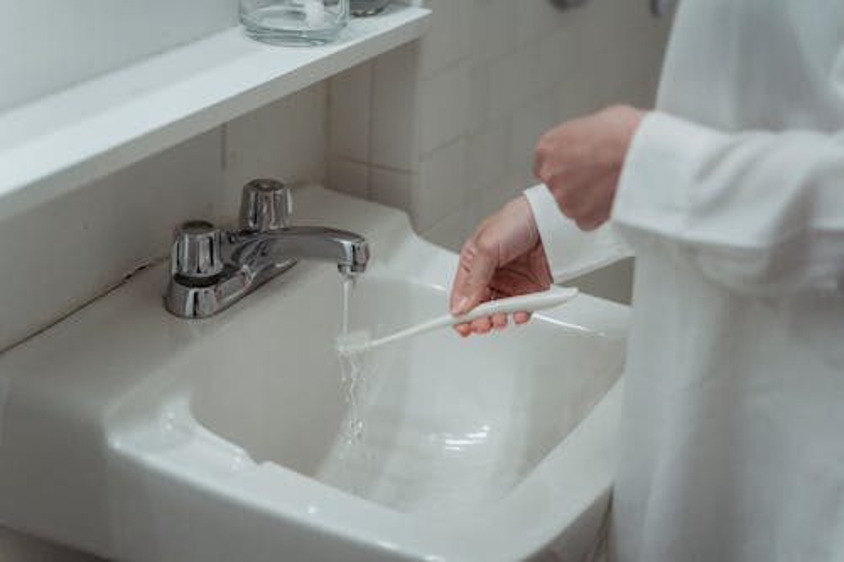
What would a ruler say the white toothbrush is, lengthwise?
0.6 feet.
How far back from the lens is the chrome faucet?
5.3 feet.
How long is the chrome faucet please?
0.5 feet.
